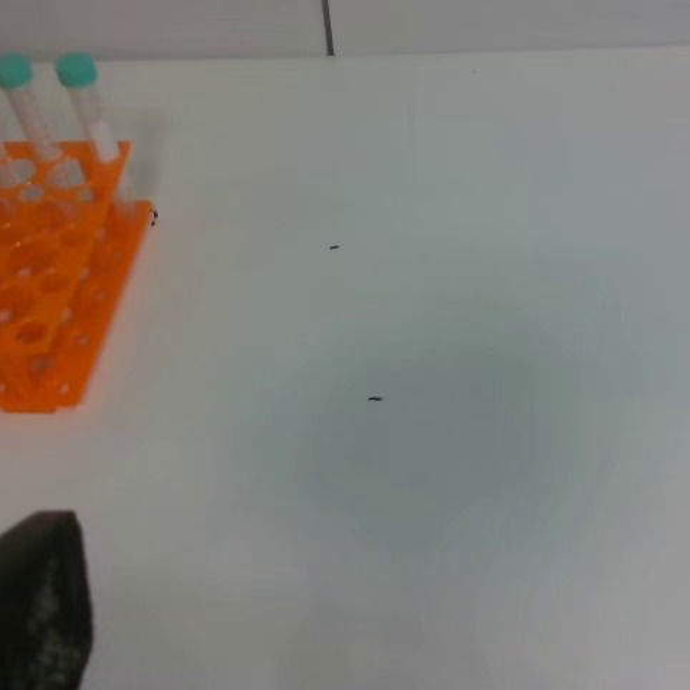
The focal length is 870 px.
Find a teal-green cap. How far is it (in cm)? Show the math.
Position in the image: (75, 68)
Endpoints: (58, 73), (93, 67)
Span in pixels = √((93 − 58)² + (73 − 67)²) = 36 px
Physical span ≈ 2.0 cm
Distance from the camera = focal length × physical span / span in pixels = 870 × 2.0 / 36 = 48.3 cm
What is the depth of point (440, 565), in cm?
40.4
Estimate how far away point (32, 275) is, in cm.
48.3
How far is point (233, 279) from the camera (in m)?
0.535
